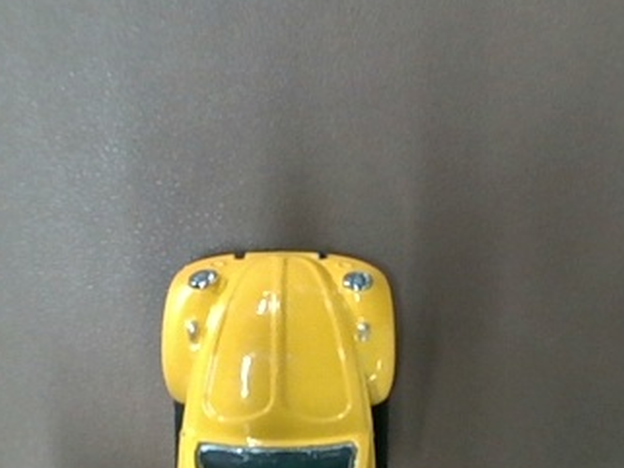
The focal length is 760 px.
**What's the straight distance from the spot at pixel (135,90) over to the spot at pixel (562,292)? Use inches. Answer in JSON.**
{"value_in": 4.1}

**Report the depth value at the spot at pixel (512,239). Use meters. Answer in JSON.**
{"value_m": 0.165}

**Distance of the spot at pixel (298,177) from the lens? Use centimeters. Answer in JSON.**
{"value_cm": 16.3}

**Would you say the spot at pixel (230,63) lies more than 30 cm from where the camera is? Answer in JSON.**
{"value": false}

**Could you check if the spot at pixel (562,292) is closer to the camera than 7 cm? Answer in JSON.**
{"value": false}

